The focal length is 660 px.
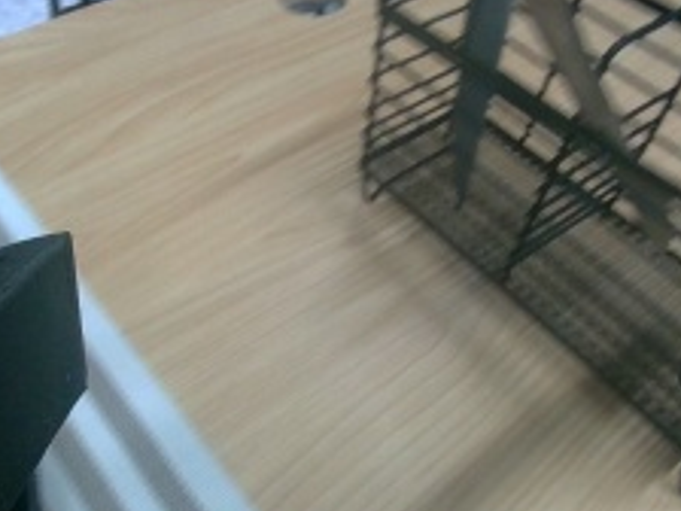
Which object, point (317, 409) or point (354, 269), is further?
point (354, 269)

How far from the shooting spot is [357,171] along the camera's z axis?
1.205 ft

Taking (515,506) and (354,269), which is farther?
(354,269)

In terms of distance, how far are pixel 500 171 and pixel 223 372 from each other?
189mm

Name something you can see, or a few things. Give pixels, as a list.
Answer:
- basket (573, 165)

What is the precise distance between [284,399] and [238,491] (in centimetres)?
4.2

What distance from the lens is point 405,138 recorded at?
385mm

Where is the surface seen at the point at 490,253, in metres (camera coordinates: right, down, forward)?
(0.076, -0.001, 0.336)

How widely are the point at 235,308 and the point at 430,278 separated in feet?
0.31

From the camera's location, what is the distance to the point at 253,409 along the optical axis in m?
0.28

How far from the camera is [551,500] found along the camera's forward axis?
261 millimetres

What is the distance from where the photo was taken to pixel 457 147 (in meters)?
0.31

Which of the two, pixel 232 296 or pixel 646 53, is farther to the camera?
pixel 646 53

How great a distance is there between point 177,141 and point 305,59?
0.358 feet

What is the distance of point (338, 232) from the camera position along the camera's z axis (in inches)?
13.35

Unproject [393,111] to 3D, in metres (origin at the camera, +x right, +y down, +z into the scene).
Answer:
(0.032, -0.088, 0.401)

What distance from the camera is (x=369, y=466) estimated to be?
0.869 feet

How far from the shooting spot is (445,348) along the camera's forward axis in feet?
0.98
